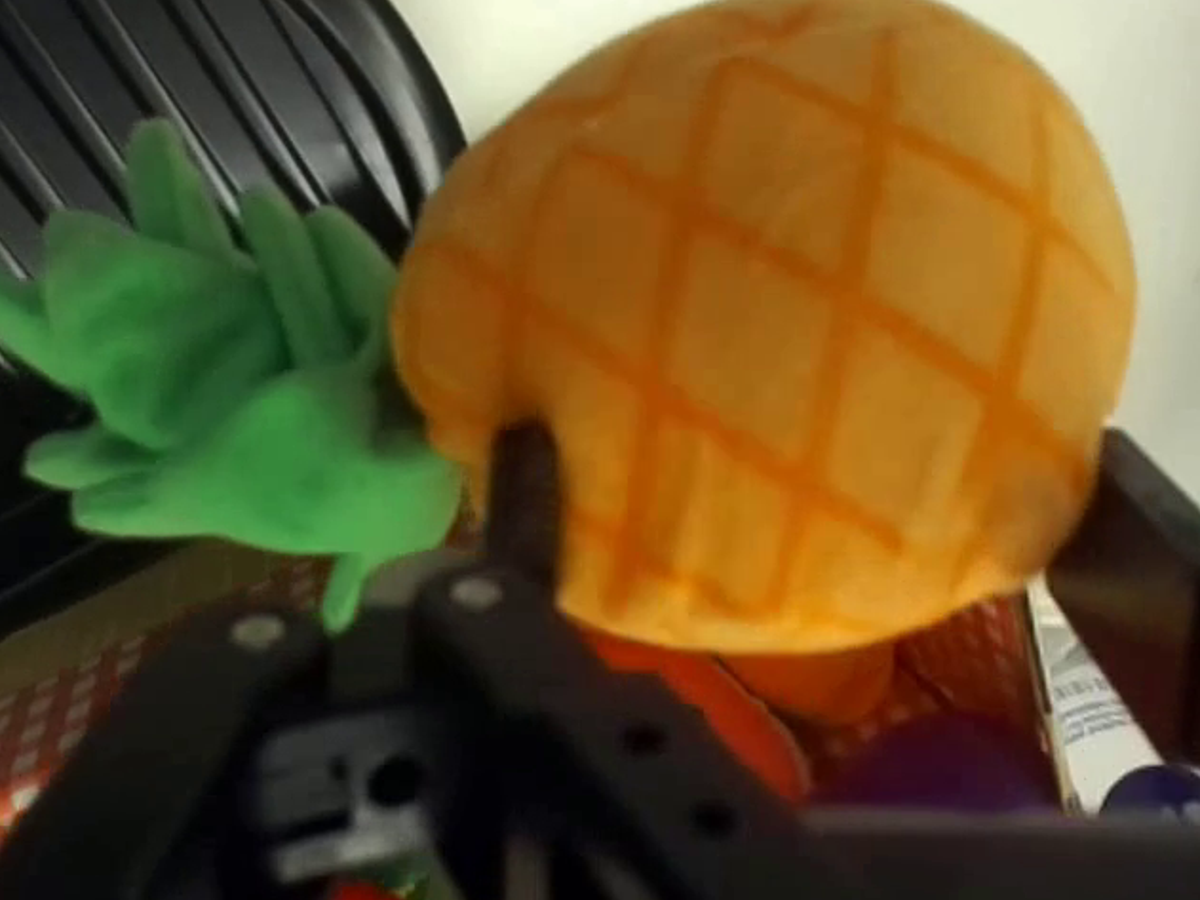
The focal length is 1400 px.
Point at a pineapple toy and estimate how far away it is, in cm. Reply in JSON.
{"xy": [769, 269], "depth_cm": 14.9}
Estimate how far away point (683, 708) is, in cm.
9.9
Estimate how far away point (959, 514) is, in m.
0.146
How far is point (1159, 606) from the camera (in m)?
0.137
